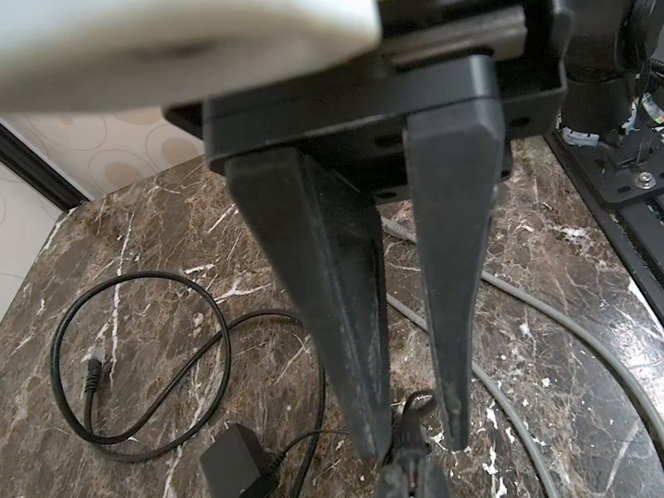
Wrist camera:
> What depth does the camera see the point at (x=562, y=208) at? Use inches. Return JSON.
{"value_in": 12.9}
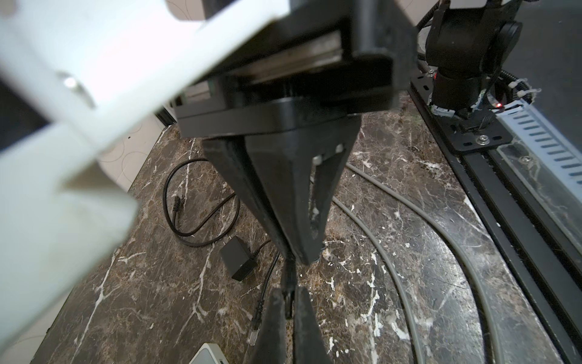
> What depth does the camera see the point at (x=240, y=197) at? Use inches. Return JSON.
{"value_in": 4.0}
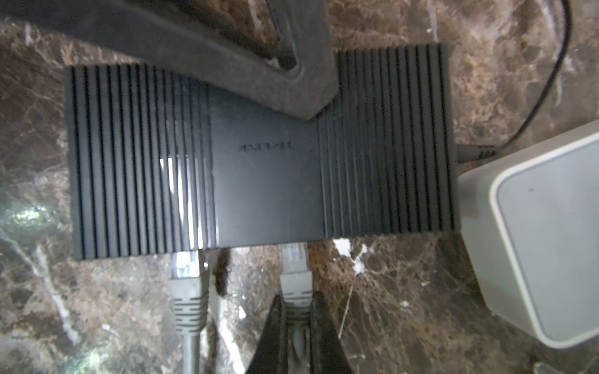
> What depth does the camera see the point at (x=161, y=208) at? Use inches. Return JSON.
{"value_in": 2.9}
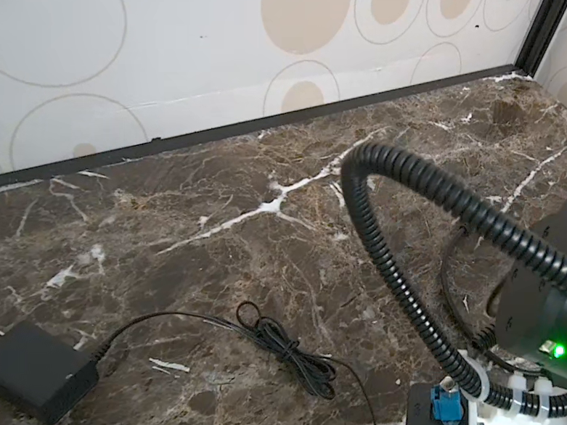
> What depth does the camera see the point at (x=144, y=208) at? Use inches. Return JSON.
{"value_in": 17.8}
